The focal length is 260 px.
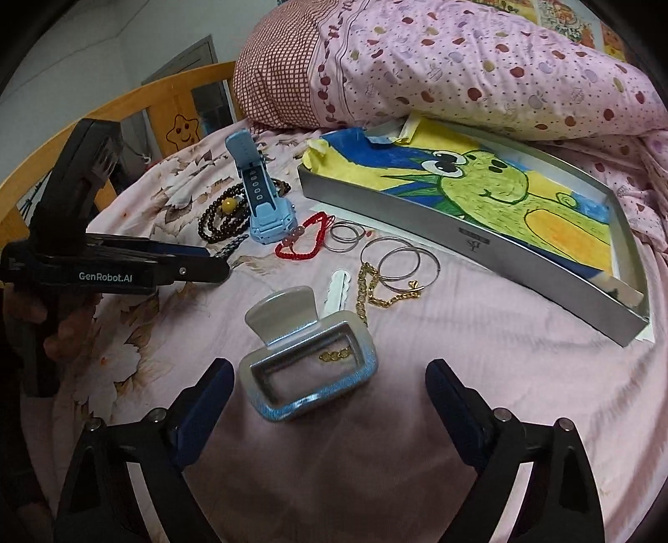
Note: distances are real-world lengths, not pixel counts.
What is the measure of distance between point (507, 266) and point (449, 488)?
0.470ft

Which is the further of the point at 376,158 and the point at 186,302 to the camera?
the point at 376,158

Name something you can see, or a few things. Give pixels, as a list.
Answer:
- quilt (479, 62)

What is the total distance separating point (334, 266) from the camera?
0.601 ft

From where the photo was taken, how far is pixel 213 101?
1.102 metres

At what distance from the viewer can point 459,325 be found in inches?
5.38

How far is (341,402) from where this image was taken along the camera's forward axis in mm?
118

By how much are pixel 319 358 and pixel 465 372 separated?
0.262 ft

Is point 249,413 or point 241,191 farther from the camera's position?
point 241,191

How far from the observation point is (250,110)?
40.6 centimetres

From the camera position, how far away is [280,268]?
0.186 m

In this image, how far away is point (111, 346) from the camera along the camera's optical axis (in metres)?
0.154

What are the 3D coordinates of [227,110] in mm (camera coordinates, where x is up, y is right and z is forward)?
(1051, -593, 1138)

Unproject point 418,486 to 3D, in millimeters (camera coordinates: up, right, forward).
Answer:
(-86, 39, 84)

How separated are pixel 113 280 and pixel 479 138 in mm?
436

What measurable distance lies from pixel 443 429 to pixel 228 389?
0.332 ft

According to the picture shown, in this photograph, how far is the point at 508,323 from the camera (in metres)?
0.130

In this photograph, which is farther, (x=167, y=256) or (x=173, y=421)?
(x=167, y=256)
